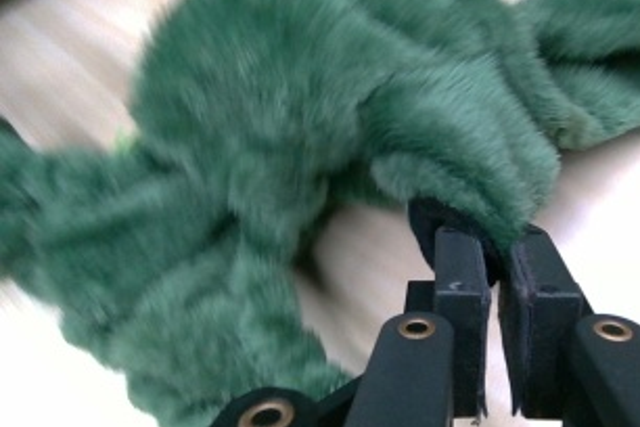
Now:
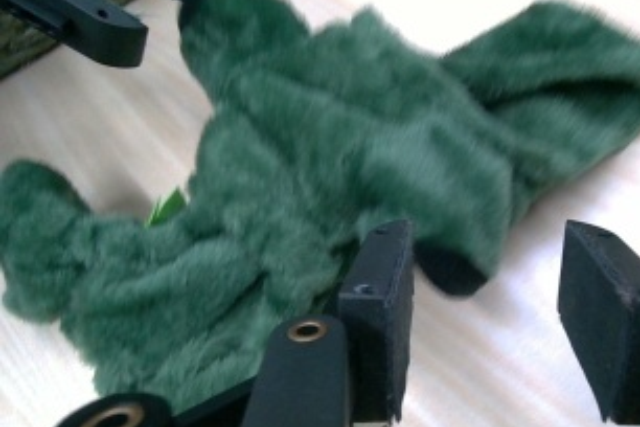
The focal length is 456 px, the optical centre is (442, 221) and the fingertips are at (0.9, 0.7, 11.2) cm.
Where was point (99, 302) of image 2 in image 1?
[65, 231]
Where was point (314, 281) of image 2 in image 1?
[299, 217]
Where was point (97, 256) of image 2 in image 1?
[55, 189]
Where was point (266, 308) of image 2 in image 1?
[246, 247]
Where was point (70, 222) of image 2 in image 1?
[22, 160]
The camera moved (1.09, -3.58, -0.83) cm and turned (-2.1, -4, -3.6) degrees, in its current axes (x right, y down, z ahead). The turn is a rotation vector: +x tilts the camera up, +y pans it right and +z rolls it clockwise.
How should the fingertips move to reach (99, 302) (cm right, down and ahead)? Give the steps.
Same point in image 1: (65, 231)
Lens distortion: small
Without the rotation = (65, 231) rotated by (2.1, 4, 3.6) degrees = (116, 193)
Shift in y = 193 − 302 = -109 px
Pixels from centre = 193 − 221 = -28 px
Depth = (focal length × move down − pixels from centre × move ahead) ÷ shift = (456 × (-3.58) − (-28) × (-0.83)) ÷ (-109) = (-1632.48 − 23.24) ÷ (-109) = -1655.72 ÷ (-109) = 15.2 cm
Right of the camera = (x − centre x) × depth ÷ focal length = (99 − 442) × 15.2 ÷ 456 = -11.4 cm
Down from the camera = (y − centre y) × depth ÷ focal length = (302 − 221) × 15.2 ÷ 456 = 2.7 cm
From the fingertips = (right, down, depth) − fingertips = (-11.4, 2.7, 15.2) − (0.9, 0.7, 11.2) = (-12.3, 2.0, 4.0) cm
Between the fingers? no
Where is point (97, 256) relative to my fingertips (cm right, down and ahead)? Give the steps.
Same point in image 1: (55, 189)
Lens distortion: small
Without the rotation = (55, 189) rotated by (2.1, 4, 3.6) degrees = (108, 152)
Shift in y = 152 − 256 = -104 px
Pixels from centre = 152 − 221 = -69 px
Depth = (focal length × move down − pixels from centre × move ahead) ÷ shift = (456 × (-3.58) − (-69) × (-0.83)) ÷ (-104) = (-1632.48 − 57.27) ÷ (-104) = -1689.75 ÷ (-104) = 16.2 cm
Right of the camera ≈ -12.4 cm
Down from the camera ≈ 1.3 cm
From the fingertips = (right, down, depth) − fingertips = (-12.4, 1.3, 16.2) − (0.9, 0.7, 11.2) = (-13.3, 0.6, 5.0) cm
Between the fingers? no
